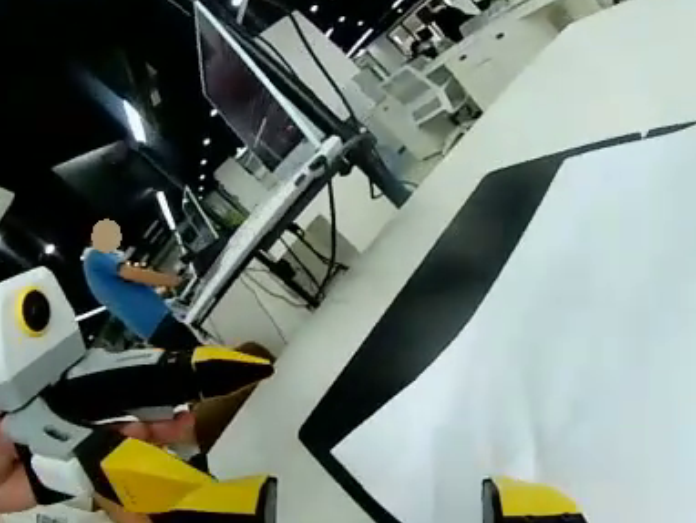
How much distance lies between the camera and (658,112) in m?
0.224

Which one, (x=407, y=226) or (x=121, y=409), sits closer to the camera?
(x=121, y=409)

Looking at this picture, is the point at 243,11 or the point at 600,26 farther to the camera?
the point at 243,11

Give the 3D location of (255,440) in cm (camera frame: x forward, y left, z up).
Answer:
(34.2, 9.3, -17.2)

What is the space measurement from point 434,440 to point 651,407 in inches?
4.34

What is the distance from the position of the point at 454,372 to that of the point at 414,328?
0.244 ft

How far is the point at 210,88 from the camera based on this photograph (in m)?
0.583

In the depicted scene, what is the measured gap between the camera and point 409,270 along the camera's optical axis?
1.188 ft

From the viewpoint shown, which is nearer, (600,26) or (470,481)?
(470,481)

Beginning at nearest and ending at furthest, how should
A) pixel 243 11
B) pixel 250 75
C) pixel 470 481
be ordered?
pixel 470 481 < pixel 250 75 < pixel 243 11

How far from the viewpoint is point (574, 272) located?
186 millimetres

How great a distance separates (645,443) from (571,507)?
0.049 m

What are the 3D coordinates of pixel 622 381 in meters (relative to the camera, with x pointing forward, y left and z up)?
(0.117, -0.107, -0.044)

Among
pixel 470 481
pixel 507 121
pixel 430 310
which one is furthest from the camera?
pixel 507 121

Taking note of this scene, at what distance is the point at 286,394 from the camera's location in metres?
0.364

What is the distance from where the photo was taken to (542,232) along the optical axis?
239 millimetres

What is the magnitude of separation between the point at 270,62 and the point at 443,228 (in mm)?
394

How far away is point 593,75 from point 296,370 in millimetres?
516

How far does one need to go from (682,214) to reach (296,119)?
36.7 cm

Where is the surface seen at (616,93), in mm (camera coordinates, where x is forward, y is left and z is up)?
(300, -269, 186)

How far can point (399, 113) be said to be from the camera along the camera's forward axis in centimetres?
329.8

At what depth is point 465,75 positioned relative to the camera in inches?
97.75

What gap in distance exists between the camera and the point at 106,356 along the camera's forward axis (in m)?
0.206
